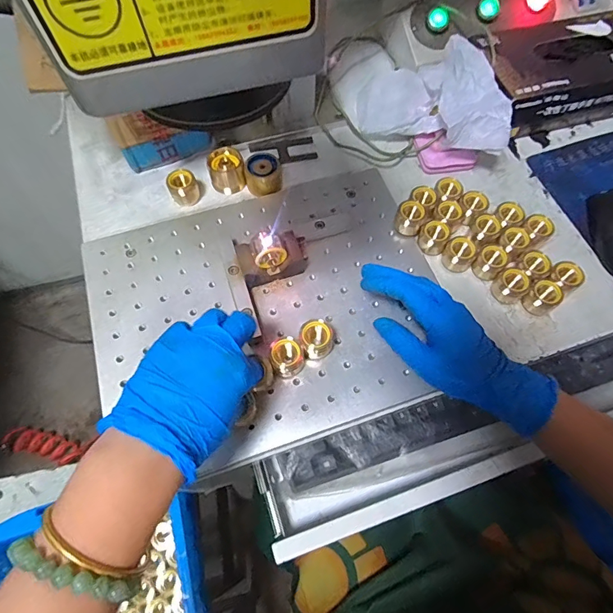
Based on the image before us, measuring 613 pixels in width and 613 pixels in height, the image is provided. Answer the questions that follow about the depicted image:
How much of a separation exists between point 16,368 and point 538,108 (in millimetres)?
1196

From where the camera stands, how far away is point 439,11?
53.5 cm

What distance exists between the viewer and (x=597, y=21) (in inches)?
20.25

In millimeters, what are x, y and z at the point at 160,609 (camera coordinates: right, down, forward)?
(-182, 378, 531)

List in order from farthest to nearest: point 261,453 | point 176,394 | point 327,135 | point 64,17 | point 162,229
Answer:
point 327,135, point 162,229, point 261,453, point 176,394, point 64,17

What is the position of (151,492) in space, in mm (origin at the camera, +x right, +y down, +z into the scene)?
(-84, 100, 231)

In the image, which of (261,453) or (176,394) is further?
(261,453)

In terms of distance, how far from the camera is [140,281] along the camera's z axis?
436 millimetres

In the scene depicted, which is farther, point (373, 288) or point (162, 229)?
point (162, 229)

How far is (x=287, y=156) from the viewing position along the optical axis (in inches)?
20.22

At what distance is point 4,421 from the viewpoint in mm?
1008

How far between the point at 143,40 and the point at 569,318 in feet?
1.43

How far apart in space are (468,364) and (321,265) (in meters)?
0.18

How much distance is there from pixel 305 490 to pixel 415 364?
17.2 cm

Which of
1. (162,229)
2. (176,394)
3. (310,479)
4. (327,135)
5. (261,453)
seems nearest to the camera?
(176,394)

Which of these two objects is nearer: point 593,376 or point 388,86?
point 593,376

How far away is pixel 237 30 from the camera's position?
0.15m

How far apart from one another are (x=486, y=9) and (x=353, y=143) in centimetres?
25.8

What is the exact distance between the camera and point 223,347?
0.963ft

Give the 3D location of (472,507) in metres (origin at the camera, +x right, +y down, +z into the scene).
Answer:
(0.189, 0.228, 0.474)

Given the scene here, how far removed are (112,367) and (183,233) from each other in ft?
0.51

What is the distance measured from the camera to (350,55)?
612 millimetres

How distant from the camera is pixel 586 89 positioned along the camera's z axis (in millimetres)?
484
